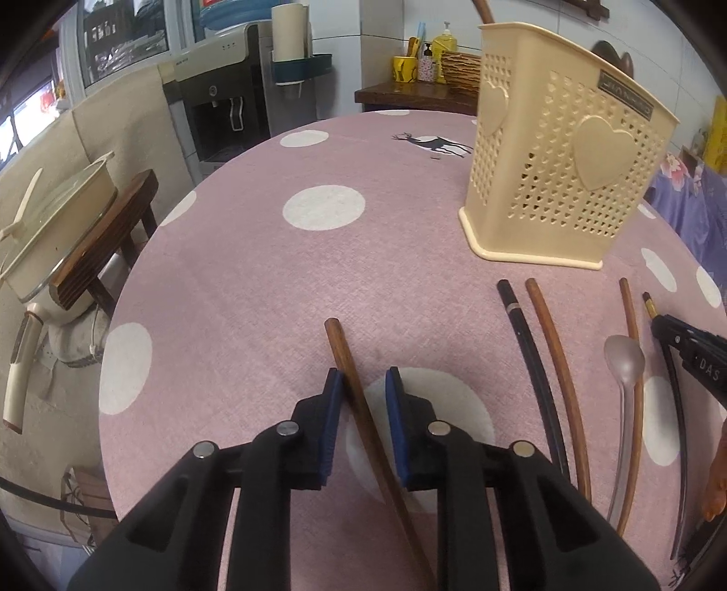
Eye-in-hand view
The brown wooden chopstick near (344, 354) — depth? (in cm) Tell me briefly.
The depth is 13.6 centimeters.
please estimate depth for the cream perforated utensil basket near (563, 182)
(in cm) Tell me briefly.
I'd estimate 12.4 centimeters.
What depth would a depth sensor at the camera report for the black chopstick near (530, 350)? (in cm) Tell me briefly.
The black chopstick near (530, 350) sits about 13.3 centimeters away.
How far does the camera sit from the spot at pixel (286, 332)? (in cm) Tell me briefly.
Somewhere near 14.9 centimeters.
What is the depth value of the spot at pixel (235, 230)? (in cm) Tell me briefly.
About 20.9 centimeters from the camera.
